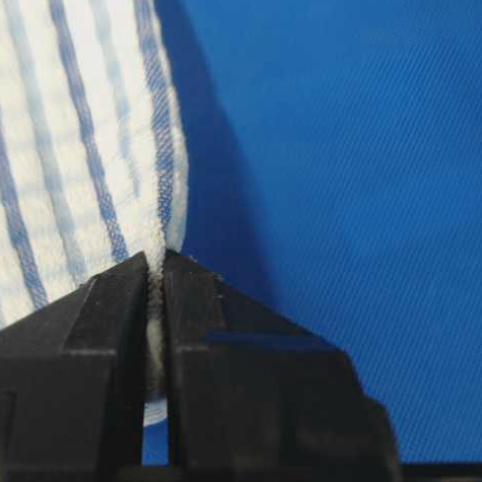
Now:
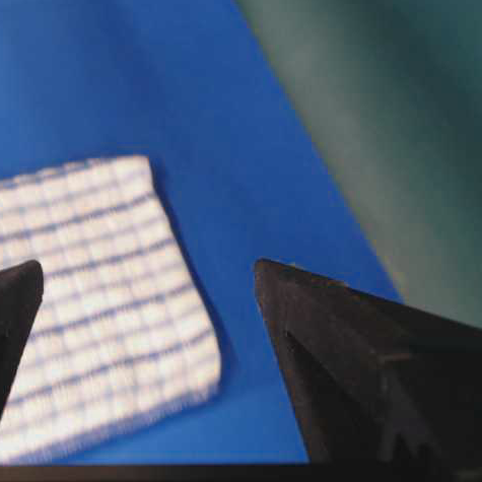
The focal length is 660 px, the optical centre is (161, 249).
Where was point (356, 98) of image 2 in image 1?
out of view
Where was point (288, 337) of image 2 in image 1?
on the gripper
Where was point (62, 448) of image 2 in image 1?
out of view
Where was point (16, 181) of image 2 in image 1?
out of view
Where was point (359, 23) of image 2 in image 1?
out of view
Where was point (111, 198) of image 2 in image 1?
out of view
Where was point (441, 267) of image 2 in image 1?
out of view
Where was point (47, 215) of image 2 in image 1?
out of view
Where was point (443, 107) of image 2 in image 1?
out of view
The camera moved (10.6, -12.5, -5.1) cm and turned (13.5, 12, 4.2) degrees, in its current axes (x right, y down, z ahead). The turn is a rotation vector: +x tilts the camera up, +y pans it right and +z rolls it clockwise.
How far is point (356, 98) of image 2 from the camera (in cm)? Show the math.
Match in image 1: out of view, so can't triangulate
Depth: about 38.1 cm
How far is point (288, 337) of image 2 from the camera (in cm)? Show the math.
Match in image 1: it moves with the camera, so can't triangulate
Depth: about 14.1 cm
